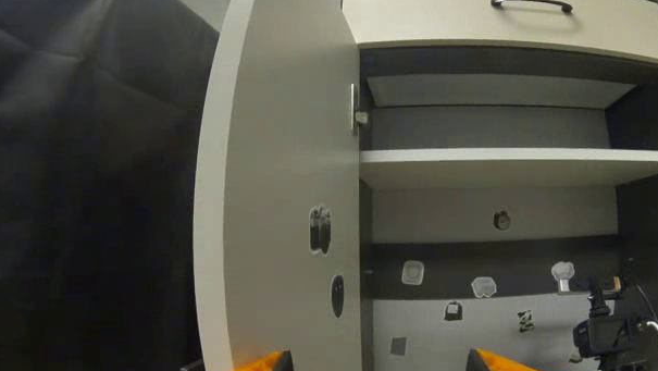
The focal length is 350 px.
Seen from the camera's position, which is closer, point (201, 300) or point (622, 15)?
point (201, 300)

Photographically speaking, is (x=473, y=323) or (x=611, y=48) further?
(x=473, y=323)

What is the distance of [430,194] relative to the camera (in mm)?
627

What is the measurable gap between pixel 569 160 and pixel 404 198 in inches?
13.30

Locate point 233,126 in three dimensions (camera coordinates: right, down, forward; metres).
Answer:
(-0.040, -0.028, 0.140)

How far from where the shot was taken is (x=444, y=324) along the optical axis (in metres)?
0.592

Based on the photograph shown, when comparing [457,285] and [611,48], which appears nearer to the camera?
[611,48]

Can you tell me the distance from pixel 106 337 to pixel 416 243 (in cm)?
60.1

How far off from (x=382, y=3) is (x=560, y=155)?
32.1 cm

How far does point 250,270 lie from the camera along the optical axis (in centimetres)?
14.6

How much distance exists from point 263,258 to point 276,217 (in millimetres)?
27

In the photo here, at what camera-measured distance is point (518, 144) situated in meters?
0.593

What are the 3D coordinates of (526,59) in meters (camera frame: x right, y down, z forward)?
(0.250, -0.193, 0.373)

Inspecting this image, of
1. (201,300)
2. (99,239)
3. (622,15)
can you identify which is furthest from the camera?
(99,239)

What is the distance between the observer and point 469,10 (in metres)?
0.380

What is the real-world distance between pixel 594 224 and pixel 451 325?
1.206 ft

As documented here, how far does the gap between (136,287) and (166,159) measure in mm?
288

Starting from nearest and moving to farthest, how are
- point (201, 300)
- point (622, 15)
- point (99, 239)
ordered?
point (201, 300)
point (622, 15)
point (99, 239)

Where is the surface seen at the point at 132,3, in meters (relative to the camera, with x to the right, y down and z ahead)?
(-0.421, -0.422, 0.540)

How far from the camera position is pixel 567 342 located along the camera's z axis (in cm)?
51.4

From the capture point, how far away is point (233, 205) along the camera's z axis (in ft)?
0.453

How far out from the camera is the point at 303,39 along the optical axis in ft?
0.723

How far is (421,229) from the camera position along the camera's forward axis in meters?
0.629
